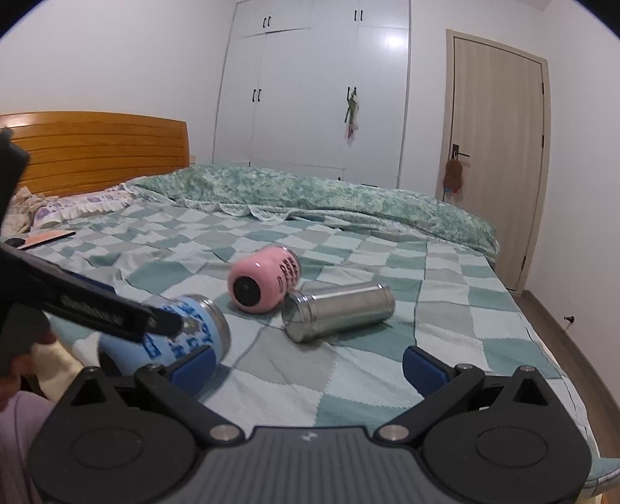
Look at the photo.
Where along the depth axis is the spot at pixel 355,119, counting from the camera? The depth is 6.6 ft.
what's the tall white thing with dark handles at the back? a wardrobe
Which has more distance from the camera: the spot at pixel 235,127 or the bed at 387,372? The spot at pixel 235,127 is deeper.
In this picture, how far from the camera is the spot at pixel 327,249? I'd estimate 2.5 ft.
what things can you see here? a bed with a checkered sheet, a pink, a blue and a silver cylindrical container on it, a rumpled green blanket, a white wardrobe and a closed door.
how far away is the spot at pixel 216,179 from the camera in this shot It's 4.4 ft away.
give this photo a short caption three containers lying on a bed
